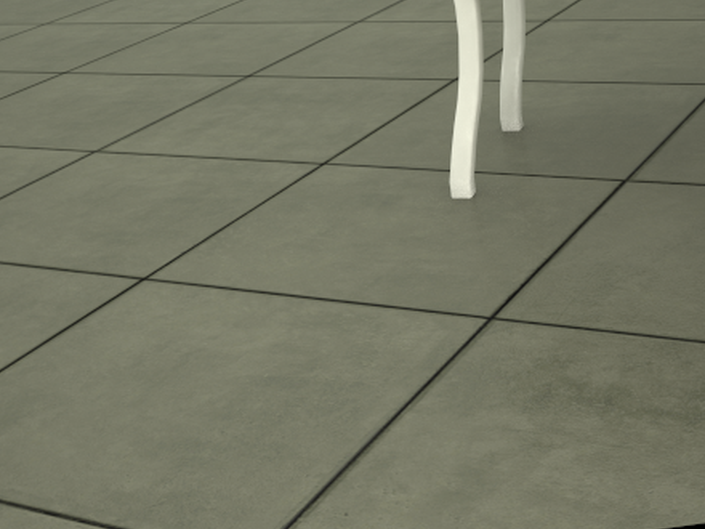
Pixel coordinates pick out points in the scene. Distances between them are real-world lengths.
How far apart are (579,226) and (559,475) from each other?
0.76 metres

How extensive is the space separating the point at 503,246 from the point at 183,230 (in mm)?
599

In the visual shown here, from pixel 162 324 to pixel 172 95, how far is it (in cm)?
143

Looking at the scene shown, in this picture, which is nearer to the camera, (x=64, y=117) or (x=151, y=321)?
(x=151, y=321)

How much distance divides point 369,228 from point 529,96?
794 millimetres

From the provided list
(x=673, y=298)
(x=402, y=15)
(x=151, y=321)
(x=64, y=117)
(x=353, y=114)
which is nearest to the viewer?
(x=673, y=298)

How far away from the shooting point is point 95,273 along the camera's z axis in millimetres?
2396

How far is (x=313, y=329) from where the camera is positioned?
2.08 m

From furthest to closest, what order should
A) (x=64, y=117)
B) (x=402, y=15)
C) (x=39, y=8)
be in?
(x=39, y=8) → (x=402, y=15) → (x=64, y=117)

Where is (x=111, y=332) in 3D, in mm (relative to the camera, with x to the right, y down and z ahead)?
(-360, 100, 2156)

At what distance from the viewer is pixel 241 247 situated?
2425 mm

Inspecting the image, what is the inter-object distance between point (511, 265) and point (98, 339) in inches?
24.9

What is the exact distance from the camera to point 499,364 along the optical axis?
1.90 metres

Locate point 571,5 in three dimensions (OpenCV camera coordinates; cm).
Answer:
(61, -71, 390)

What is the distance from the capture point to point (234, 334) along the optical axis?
2095 millimetres

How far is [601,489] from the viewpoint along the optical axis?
1.60 metres

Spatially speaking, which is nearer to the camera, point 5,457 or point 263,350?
point 5,457

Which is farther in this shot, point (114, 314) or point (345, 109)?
point (345, 109)

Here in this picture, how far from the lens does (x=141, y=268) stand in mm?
2388

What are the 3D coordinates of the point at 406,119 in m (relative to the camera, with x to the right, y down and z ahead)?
(0.12, -0.31, 3.03)

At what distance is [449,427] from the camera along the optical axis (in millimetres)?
1765

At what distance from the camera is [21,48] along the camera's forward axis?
4282 mm

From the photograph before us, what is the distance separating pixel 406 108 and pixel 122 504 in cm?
160
